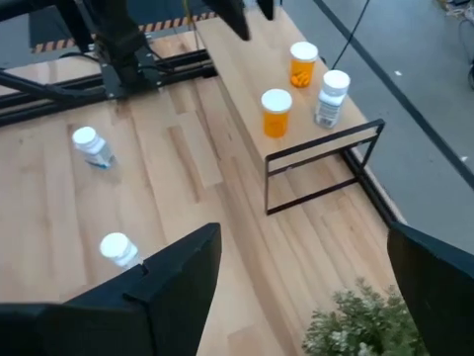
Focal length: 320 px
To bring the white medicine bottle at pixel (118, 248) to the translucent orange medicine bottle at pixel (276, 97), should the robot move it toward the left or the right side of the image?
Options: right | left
right
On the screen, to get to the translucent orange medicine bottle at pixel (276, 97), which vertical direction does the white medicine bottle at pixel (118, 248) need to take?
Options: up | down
up
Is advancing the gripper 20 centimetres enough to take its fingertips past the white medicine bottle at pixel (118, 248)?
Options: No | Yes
No
